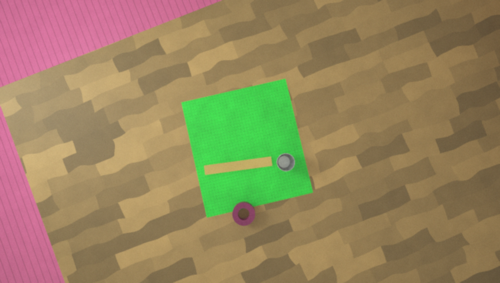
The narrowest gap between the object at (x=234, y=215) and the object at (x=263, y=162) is 3.4 inches.
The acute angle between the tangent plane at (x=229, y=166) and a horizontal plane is 0°.
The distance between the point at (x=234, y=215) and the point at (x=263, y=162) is 6.4 inches.
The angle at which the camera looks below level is 87°.
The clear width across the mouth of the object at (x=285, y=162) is 1.8 inches.
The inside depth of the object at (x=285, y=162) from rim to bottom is 1.4 inches.
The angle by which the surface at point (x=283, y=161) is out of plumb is 90°.
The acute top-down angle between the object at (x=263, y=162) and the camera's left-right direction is 8°.
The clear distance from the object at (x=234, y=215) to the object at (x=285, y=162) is 5.0 inches.
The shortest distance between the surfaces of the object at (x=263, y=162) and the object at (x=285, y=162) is 0.6 inches.
